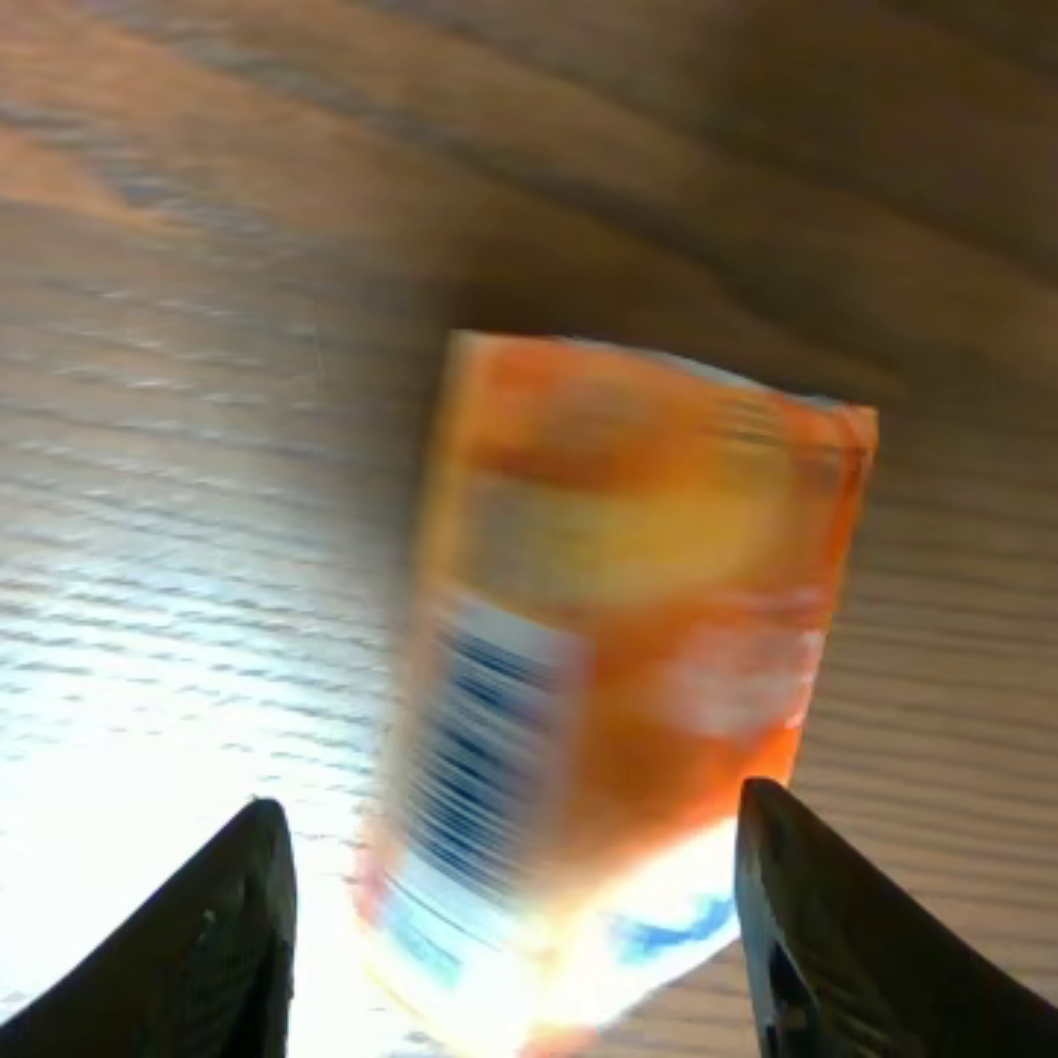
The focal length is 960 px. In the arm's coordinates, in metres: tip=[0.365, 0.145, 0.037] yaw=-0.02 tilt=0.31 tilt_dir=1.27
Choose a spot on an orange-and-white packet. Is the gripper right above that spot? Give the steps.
Orange-and-white packet: pixel (642, 495)
Where the gripper would land: (485, 838)
Error right in the picture ≈ 0.016 m
Error up in the picture ≈ 0.037 m
Picture right, in the arm's axes = (cos(yaw), sin(yaw)) = (cos(-0.02), sin(-0.02)) = (1.000, -0.020)
Picture up, in the arm's axes = (-sin(yaw), cos(yaw)) = (0.020, 1.000)
Move = error right * picture right + error up * picture up = 0.016 * (1.000, -0.020) + 0.037 * (0.020, 1.000) = (0.017, 0.037) m
Target = tip + move = (0.365, 0.145) + (0.017, 0.037) = (0.382, 0.182) m
Length of the move = sqrt(0.017^2 + 0.037^2) = 0.041 m
Lined up (within 0.02 m)? 0.041 >= 0.02, so no
